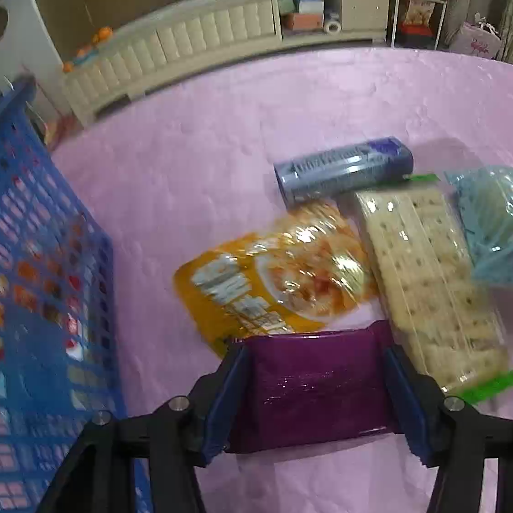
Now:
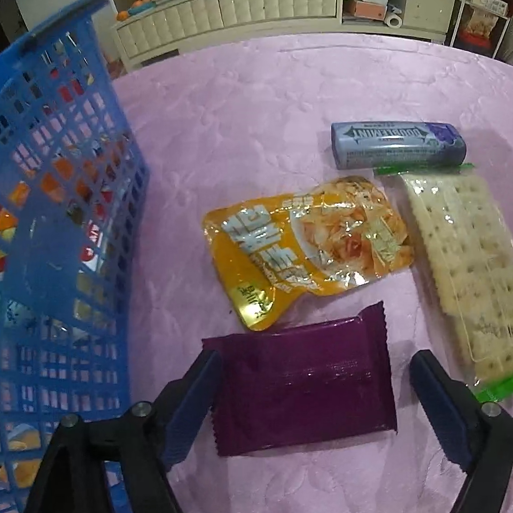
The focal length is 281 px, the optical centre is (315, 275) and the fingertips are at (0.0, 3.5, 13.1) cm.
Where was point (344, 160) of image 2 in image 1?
[291, 199]
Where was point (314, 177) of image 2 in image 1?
[267, 223]
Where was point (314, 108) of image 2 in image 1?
[257, 148]
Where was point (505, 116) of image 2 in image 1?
[453, 112]
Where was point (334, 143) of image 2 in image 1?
[280, 184]
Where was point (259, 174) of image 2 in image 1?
[214, 230]
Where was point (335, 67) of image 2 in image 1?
[273, 98]
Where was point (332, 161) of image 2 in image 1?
[281, 202]
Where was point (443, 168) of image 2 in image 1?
[397, 183]
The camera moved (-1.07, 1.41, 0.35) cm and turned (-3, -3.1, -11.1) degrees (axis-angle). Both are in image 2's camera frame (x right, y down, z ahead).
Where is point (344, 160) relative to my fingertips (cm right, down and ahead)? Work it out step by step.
In image 1: (291, 199)
Lens distortion: too large to triangulate
Estimated depth ≈ 13.8 cm
Right of the camera ≈ 1.6 cm
Down from the camera ≈ -6.0 cm
Offset = (right, down, depth) − fingertips = (1.6, -6.0, 13.8) − (0.0, 3.5, 13.1) = (1.6, -9.5, 0.7) cm
Between the fingers? no
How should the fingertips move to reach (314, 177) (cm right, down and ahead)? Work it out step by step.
In image 1: (267, 223)
Lens distortion: too large to triangulate
Estimated depth ≈ 14.3 cm
Right of the camera ≈ 0.0 cm
Down from the camera ≈ -5.2 cm
Offset = (right, down, depth) − fingertips = (0.0, -5.2, 14.3) − (0.0, 3.5, 13.1) = (0.0, -8.7, 1.2) cm
Between the fingers? no
